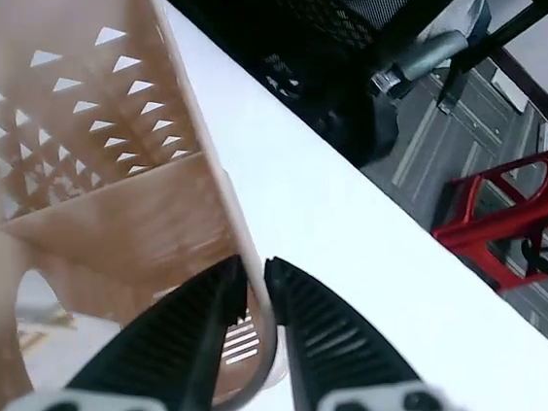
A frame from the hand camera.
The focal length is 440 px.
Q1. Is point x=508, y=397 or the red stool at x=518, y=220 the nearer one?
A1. point x=508, y=397

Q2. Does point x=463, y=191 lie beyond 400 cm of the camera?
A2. no

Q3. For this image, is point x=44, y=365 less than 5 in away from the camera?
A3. no

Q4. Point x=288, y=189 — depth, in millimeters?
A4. 377 mm

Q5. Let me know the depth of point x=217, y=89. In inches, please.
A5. 15.1 in

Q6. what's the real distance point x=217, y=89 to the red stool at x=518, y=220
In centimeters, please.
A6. 104.8 cm

